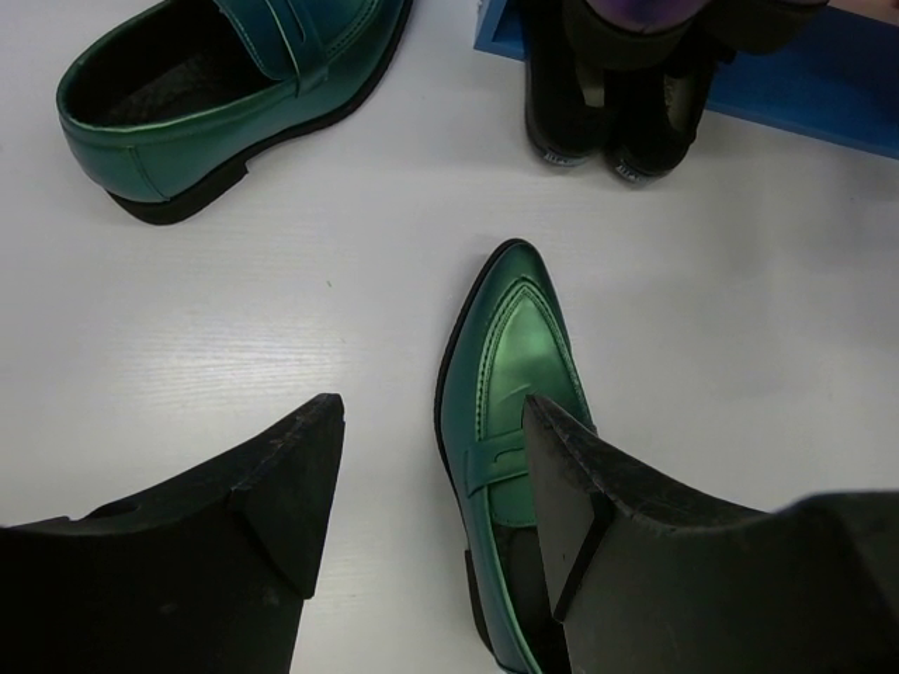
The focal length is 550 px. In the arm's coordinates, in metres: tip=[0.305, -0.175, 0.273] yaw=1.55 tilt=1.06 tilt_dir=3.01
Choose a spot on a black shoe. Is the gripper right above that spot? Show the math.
Black shoe: pixel (569, 104)
Spot straight below the gripper: (379, 425)
Error right in the image ~ 0.124 m
Error up in the image ~ 0.221 m
Image right, in the arm's axes = (cos(yaw), sin(yaw)) = (cos(1.55), sin(1.55)) = (0.021, 1.000)
Image up, in the arm's axes = (-sin(yaw), cos(yaw)) = (-1.000, 0.021)
Move = error right * image right + error up * image up = 0.124 * (0.021, 1.000) + 0.221 * (-1.000, 0.021) = (-0.218, 0.129) m
Goal = tip + move = (0.305, -0.175) + (-0.218, 0.129) = (0.087, -0.046) m
Length of the move = sqrt((-0.218)**2 + 0.129**2) = 0.253 m
Lined up (within 0.02 m)? 0.253 >= 0.02, so no
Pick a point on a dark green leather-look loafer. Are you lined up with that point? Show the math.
Dark green leather-look loafer: pixel (198, 84)
Spot straight below the gripper: (379, 425)
Error right in the image ~ -0.128 m
Error up in the image ~ 0.225 m
Image right, in the arm's axes = (cos(yaw), sin(yaw)) = (cos(1.55), sin(1.55)) = (0.021, 1.000)
Image up, in the arm's axes = (-sin(yaw), cos(yaw)) = (-1.000, 0.021)
Move = error right * image right + error up * image up = -0.128 * (0.021, 1.000) + 0.225 * (-1.000, 0.021) = (-0.228, -0.123) m
Goal = tip + move = (0.305, -0.175) + (-0.228, -0.123) = (0.077, -0.298) m
Length of the move = sqrt((-0.228)**2 + (-0.123)**2) = 0.259 m
Lined up (within 0.02 m)? 0.259 >= 0.02, so no
